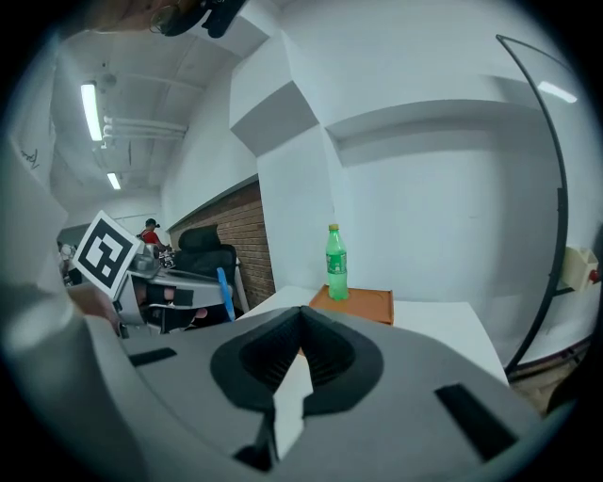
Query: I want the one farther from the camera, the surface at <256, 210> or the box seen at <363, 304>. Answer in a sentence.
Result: Ranking the surface at <256, 210> and the box seen at <363, 304> by depth, the farther comes out as the surface at <256, 210>.
